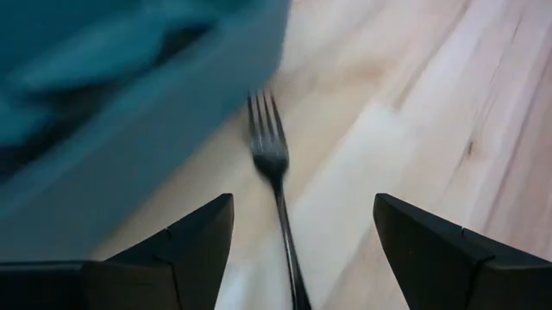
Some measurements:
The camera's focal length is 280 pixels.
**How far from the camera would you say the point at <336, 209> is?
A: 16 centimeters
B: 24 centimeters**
A

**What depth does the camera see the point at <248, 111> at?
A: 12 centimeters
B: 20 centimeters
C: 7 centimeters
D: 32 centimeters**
B

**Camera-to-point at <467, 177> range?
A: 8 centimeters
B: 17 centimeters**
B

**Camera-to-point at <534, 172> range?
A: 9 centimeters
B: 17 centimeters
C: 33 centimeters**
B

